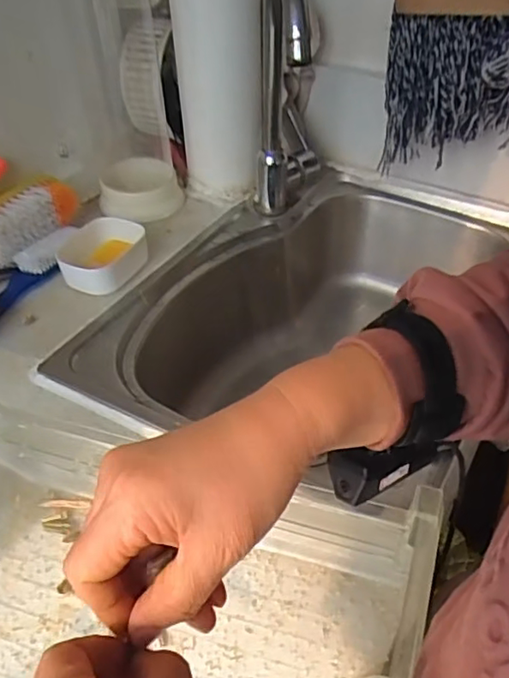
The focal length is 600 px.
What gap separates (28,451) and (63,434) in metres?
0.051

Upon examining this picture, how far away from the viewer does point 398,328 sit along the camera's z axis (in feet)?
1.028

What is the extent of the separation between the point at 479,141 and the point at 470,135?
18 millimetres

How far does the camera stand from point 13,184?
0.740 metres

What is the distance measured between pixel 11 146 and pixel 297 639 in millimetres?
638

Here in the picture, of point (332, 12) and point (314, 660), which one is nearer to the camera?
point (314, 660)

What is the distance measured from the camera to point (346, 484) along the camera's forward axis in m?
0.344

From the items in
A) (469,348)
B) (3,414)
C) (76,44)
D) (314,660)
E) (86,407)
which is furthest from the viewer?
(76,44)

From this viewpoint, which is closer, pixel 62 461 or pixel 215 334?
pixel 62 461

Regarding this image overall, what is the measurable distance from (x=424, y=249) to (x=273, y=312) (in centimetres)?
24.2

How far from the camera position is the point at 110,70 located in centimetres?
81.1

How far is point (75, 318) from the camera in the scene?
67.8 centimetres

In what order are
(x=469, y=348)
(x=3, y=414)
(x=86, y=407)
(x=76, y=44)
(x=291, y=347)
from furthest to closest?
(x=291, y=347) → (x=76, y=44) → (x=86, y=407) → (x=3, y=414) → (x=469, y=348)

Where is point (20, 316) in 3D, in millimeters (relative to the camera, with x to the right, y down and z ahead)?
(-250, -21, 680)

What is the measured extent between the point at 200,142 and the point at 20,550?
551mm

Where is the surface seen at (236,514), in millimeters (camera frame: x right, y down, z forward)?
(-7, 75, 248)

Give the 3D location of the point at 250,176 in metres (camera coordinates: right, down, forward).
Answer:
(-0.001, -0.217, 0.840)

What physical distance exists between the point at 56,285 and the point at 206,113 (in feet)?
0.907

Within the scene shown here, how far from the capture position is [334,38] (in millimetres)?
796

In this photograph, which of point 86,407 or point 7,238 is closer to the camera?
point 86,407

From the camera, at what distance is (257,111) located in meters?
0.766

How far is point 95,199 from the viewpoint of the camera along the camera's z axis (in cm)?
85.4

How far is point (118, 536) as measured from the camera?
240 millimetres
